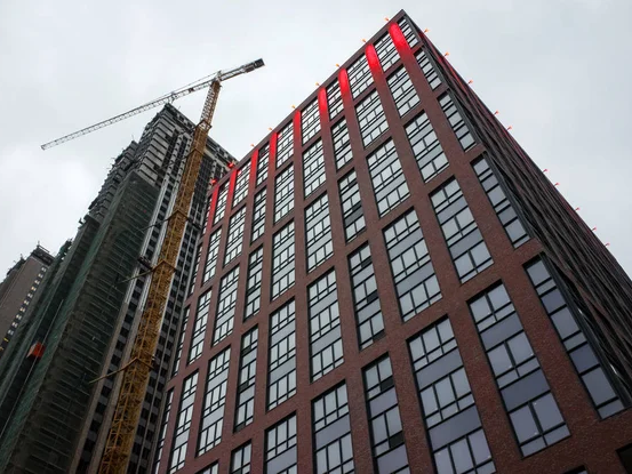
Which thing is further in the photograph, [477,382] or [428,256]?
[428,256]

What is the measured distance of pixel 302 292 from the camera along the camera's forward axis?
165 ft

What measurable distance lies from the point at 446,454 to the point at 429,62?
40.0 metres

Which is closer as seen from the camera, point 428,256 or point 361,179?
point 428,256

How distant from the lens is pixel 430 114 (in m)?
52.1

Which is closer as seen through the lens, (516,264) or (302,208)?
(516,264)

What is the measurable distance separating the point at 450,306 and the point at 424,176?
13721mm

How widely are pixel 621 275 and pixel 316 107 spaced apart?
44.1 m

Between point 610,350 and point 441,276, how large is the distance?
10665 millimetres

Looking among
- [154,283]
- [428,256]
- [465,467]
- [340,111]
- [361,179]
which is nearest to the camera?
[465,467]

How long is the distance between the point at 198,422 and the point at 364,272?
1832 cm

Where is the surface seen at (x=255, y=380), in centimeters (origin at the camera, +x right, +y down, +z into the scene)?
(-462, 1099, 4746)

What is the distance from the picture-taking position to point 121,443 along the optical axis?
6732 cm

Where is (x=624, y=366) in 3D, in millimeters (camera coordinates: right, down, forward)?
(15779, 6603, 31479)

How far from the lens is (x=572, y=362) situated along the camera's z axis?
28625mm

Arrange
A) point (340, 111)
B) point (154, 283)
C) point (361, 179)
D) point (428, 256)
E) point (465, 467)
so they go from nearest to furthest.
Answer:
point (465, 467), point (428, 256), point (361, 179), point (340, 111), point (154, 283)

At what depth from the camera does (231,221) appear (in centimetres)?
7344

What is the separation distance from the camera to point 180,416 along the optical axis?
5337 cm

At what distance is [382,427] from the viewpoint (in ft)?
115

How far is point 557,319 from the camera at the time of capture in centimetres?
3110

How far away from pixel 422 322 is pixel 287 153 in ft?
129

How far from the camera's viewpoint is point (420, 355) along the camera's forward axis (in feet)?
119

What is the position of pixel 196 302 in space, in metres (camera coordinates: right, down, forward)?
(-12.68, 6.88, 65.86)
